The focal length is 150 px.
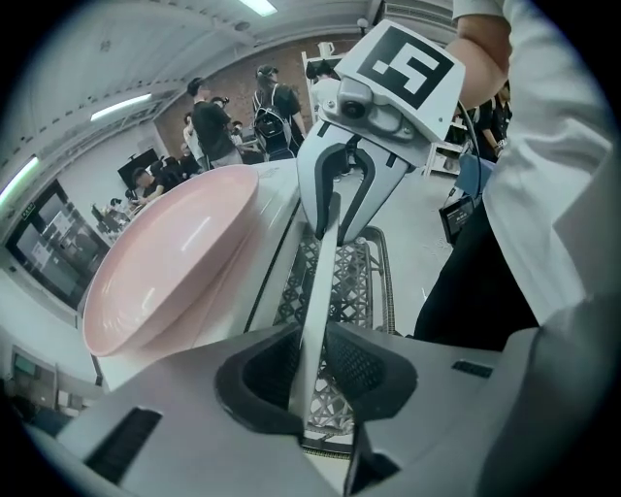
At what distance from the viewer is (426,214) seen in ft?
4.85

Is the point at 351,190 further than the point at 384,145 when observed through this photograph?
Yes

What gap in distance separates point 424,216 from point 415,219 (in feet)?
0.53

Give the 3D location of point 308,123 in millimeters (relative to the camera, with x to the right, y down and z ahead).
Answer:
(-57, -2442, 2268)

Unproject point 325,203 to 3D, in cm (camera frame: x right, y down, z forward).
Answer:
(1.5, -4.8, 14.2)

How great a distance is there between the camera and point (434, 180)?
1.94m

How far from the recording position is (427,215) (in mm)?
1456

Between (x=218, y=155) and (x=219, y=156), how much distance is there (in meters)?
0.01

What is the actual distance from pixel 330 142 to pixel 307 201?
59 mm

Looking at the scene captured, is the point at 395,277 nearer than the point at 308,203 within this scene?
No

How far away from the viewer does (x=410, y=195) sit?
1710 mm

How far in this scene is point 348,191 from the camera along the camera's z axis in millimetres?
2013

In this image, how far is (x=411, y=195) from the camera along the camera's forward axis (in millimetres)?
1707

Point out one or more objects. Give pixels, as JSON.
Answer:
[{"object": "cart", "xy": [354, 282]}, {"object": "handle", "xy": [321, 282]}]

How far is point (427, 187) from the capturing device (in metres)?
1.81

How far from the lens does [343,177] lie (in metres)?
2.26

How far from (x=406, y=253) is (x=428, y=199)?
44.98 inches

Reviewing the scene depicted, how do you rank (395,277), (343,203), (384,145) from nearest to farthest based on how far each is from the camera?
(384,145)
(395,277)
(343,203)
